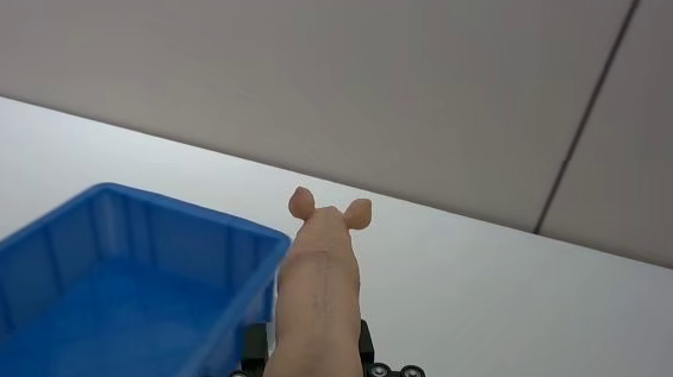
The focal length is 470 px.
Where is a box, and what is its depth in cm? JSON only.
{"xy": [57, 338], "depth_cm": 33.9}
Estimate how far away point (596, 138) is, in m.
0.460
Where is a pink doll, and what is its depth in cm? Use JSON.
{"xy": [315, 313], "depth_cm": 14.4}
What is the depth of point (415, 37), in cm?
48.2
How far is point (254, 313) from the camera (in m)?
0.337
